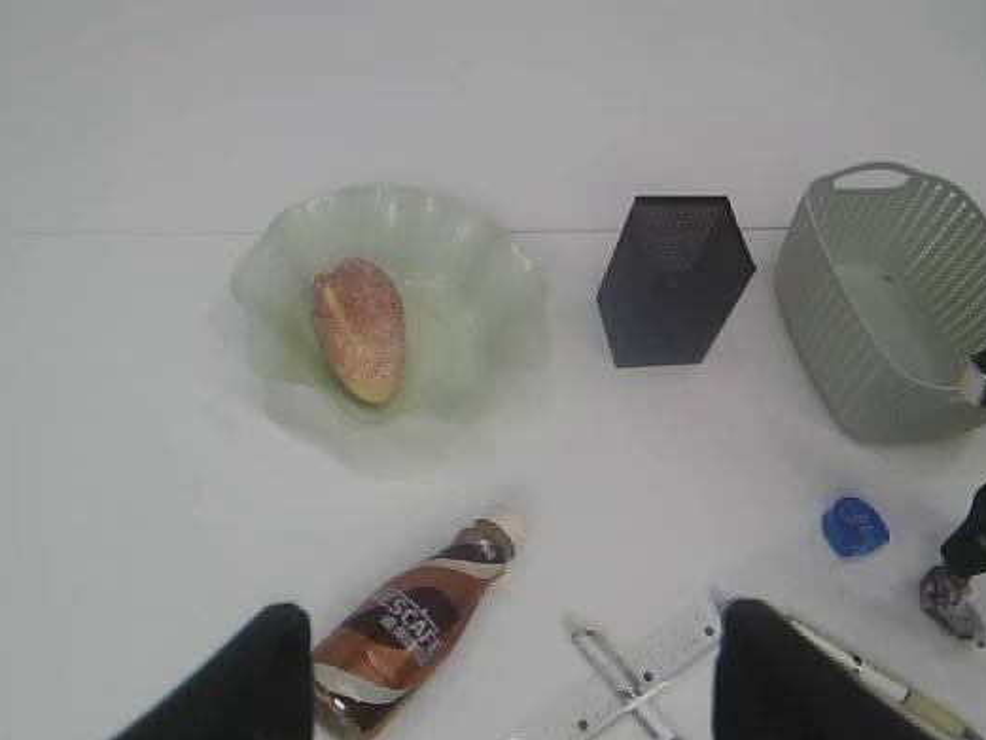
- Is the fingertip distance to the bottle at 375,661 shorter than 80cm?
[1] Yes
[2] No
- 1
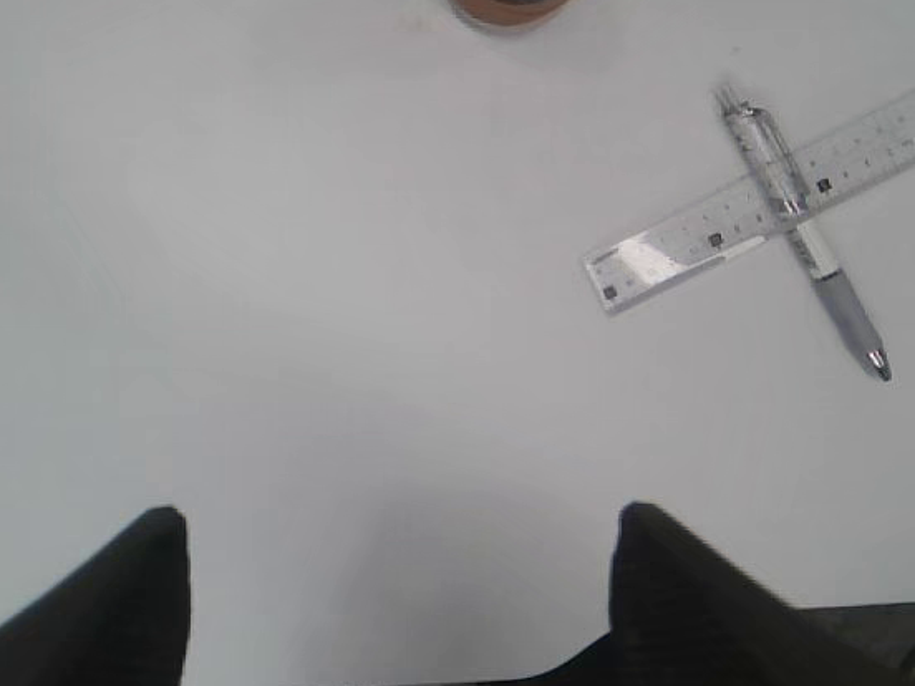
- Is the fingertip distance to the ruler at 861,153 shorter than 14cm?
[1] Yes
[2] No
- 2
